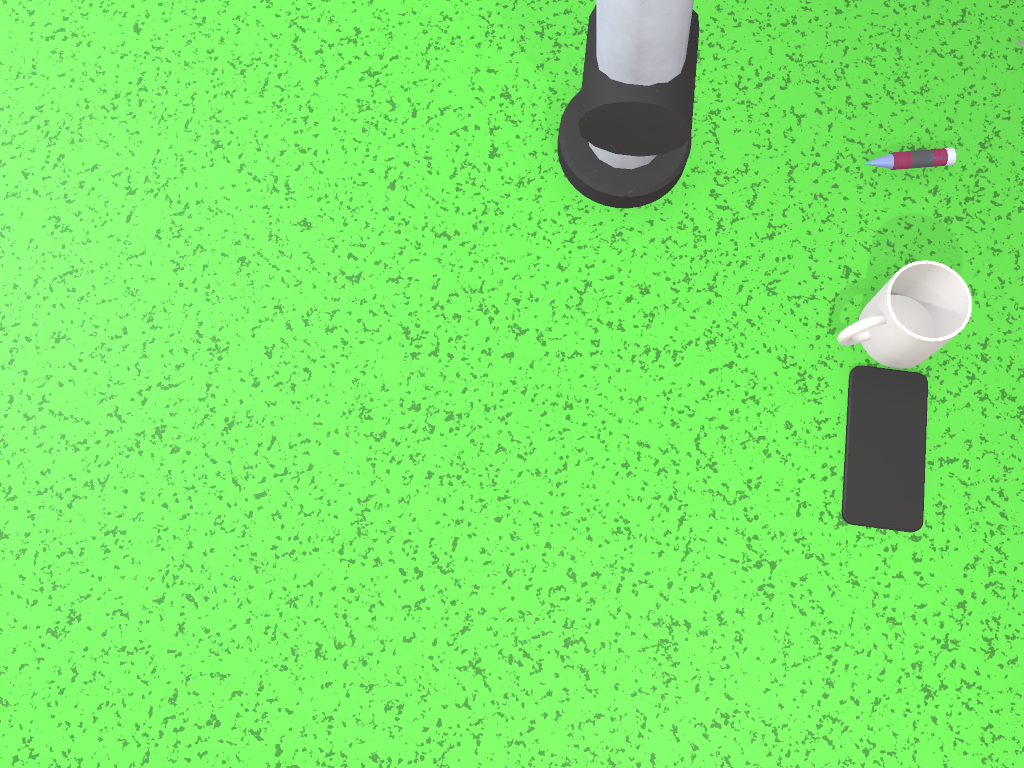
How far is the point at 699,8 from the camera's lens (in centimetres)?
123.1

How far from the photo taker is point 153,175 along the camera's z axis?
1170mm

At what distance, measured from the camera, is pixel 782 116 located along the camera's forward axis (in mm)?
1200

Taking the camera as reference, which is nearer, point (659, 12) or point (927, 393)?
point (659, 12)

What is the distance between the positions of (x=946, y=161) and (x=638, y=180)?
0.312 meters

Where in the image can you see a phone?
(885,449)

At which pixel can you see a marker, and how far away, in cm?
(916, 159), 117.1 cm

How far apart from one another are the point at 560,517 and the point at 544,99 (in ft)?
1.397

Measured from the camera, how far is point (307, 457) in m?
1.097

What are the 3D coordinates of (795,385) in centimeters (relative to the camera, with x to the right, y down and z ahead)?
(26.9, 0.1, 112.4)

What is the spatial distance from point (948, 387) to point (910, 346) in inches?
3.45

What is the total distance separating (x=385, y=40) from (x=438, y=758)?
0.705 meters

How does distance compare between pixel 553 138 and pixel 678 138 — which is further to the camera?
pixel 553 138

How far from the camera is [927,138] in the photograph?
1.196 meters

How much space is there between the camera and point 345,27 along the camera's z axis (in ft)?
3.996

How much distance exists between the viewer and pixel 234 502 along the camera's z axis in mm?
1085

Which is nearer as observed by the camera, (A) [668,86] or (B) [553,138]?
(A) [668,86]

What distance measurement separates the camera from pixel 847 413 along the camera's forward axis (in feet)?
3.654

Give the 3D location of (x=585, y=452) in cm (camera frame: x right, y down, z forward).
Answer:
(6.8, 6.4, 110.3)
